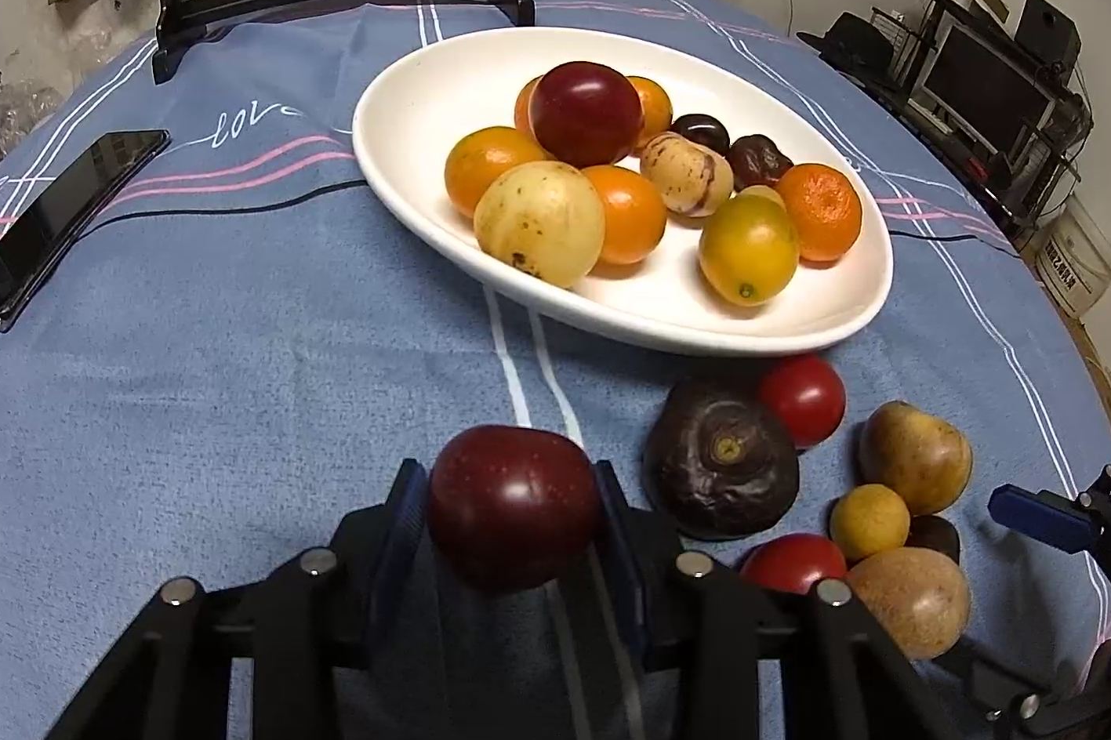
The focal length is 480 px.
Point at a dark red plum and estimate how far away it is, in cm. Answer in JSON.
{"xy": [514, 507], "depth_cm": 9.2}
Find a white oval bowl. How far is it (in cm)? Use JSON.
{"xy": [411, 111], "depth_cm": 20.8}
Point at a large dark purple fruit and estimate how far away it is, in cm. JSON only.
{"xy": [722, 468], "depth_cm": 11.1}
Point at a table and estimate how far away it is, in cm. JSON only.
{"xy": [191, 401], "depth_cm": 12.9}
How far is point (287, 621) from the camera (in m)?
0.061
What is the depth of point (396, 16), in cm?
36.1
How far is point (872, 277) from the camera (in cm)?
15.7
